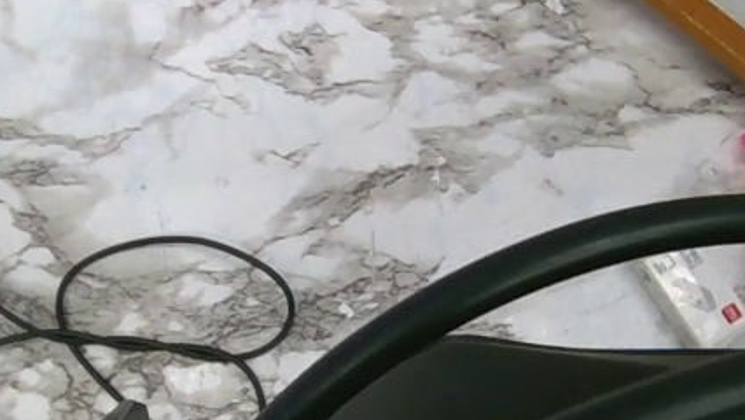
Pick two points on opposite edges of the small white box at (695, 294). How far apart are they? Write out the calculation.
Actual size ~ 3.0 cm
Endpoints: (666, 315), (715, 280)
Apparent size = sqrt((715 - 666)**2 + (315 - 280)**2) = 60 px
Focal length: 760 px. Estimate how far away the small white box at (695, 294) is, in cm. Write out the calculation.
Distance from the camera = focal length * actual size / apparent size = 760 * 3.0 / 60 = 38.0 cm
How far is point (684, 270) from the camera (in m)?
0.383
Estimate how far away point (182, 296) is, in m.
0.398
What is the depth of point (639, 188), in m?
0.403
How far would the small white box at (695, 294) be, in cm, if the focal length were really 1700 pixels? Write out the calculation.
Distance from the camera = focal length * actual size / apparent size = 1700 * 3.0 / 60 = 85.0 cm
